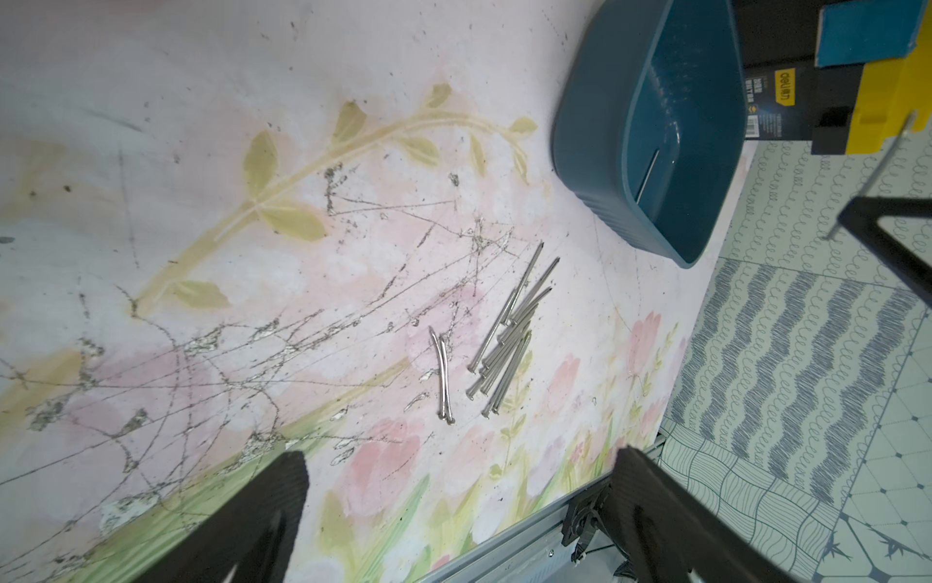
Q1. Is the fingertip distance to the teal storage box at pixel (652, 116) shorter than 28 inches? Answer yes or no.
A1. Yes.

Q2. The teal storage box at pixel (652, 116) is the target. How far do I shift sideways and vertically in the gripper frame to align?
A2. 7.9 inches right; 3.2 inches up.

